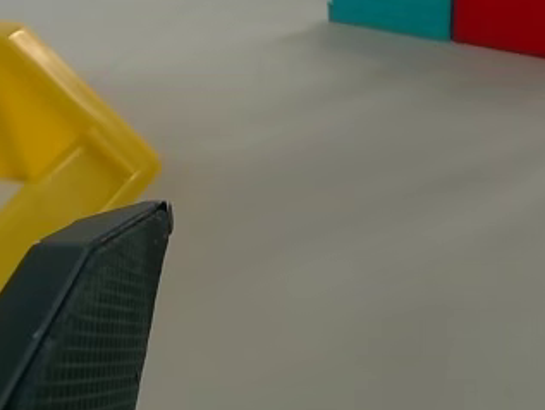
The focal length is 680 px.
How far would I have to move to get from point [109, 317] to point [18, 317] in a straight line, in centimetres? Somewhere around 1.2 cm.
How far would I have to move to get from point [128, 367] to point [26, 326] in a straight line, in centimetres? Somewhere around 2.0 cm.
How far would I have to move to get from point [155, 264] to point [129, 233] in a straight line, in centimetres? Somewhere around 1.1 cm.
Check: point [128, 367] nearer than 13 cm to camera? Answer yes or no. Yes.
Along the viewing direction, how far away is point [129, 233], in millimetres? About 88 mm from the camera.
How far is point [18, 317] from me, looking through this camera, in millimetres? Roughly 69 mm from the viewpoint.
